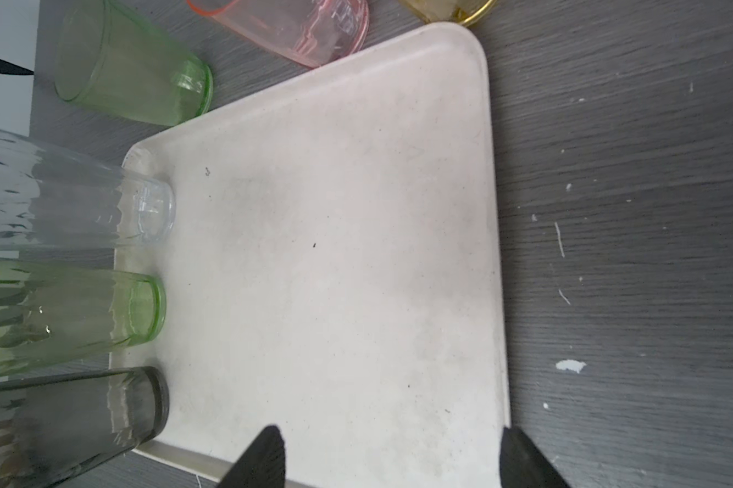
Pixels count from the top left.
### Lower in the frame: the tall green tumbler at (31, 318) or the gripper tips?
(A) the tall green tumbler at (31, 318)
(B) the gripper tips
B

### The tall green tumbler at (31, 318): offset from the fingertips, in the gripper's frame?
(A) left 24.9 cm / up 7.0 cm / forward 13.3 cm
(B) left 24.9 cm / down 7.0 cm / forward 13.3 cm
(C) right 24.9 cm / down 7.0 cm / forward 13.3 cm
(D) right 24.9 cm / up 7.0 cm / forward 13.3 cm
B

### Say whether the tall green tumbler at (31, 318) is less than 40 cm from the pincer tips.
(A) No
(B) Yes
B

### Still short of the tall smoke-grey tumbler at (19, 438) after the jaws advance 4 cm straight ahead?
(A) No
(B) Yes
B

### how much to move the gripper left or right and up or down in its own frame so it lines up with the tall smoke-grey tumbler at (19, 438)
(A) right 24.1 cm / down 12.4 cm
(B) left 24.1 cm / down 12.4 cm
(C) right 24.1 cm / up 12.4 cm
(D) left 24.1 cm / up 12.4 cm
B

